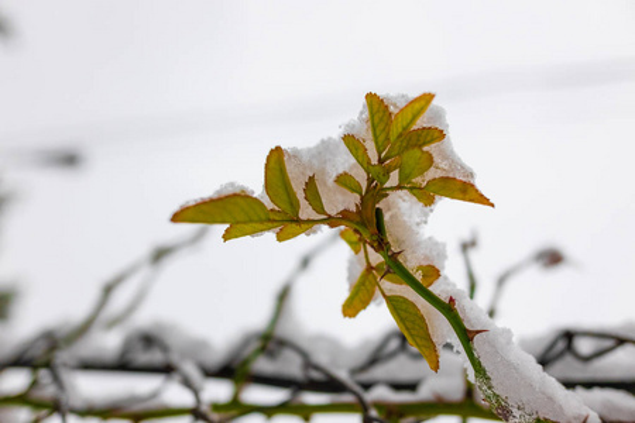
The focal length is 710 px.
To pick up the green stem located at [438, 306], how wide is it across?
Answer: 0.4 cm
